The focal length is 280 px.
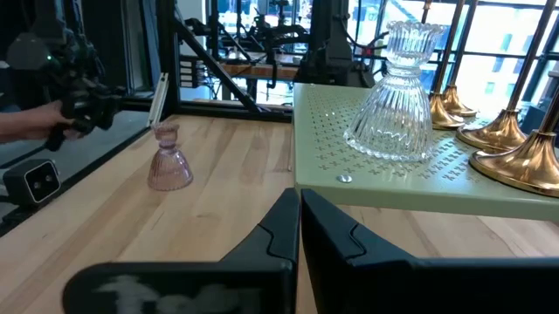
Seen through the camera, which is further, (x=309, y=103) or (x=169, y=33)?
(x=169, y=33)

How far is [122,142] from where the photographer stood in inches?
22.92

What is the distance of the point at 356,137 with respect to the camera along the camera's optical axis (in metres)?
0.225

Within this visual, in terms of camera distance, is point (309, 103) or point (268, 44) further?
point (268, 44)

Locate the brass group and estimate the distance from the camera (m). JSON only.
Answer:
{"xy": [498, 122], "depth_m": 0.240}

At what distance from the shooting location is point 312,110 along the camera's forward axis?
30.8cm

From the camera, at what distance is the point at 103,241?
324 millimetres

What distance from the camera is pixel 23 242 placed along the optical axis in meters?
0.313

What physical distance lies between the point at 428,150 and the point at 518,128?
0.303 ft

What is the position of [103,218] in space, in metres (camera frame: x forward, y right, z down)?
(0.361, -0.224, 0.078)

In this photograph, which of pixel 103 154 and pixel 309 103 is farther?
pixel 103 154

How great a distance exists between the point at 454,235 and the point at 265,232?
1.281 feet

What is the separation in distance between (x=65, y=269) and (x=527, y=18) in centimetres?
521.6

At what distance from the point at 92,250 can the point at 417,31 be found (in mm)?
375

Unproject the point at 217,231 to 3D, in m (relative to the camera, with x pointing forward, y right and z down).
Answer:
(0.355, -0.076, 0.092)

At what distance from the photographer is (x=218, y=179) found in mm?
471

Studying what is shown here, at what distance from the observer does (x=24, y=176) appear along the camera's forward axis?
34.3cm

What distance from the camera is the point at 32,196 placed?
13.98 inches
